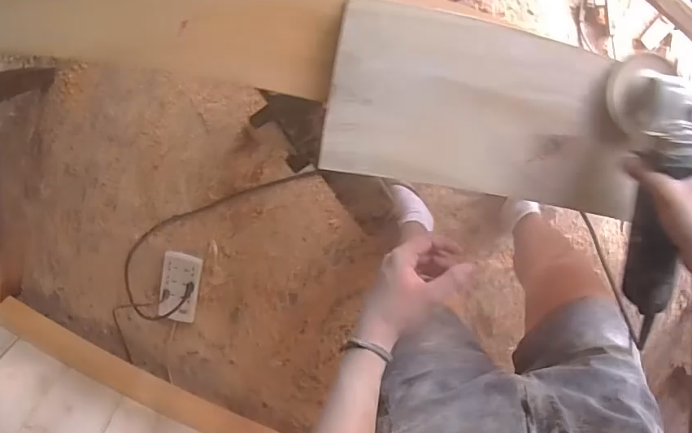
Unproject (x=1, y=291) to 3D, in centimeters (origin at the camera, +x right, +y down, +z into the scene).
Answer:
(-99.6, 15.5, 116.2)

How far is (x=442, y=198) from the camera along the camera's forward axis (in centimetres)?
124.3

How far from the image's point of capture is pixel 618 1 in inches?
41.10

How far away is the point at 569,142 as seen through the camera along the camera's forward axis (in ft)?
1.57

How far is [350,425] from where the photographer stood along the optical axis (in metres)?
0.45

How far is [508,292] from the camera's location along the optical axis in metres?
1.34

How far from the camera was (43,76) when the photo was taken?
107.9 centimetres

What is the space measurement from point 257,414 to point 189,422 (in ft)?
0.89

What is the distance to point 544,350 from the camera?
58.5 cm

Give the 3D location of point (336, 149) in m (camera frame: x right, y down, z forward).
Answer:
(-0.010, -0.066, 0.495)

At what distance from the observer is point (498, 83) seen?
46.4cm

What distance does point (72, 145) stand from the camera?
3.873 feet

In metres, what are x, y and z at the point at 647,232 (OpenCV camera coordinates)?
(0.312, 0.008, 0.454)
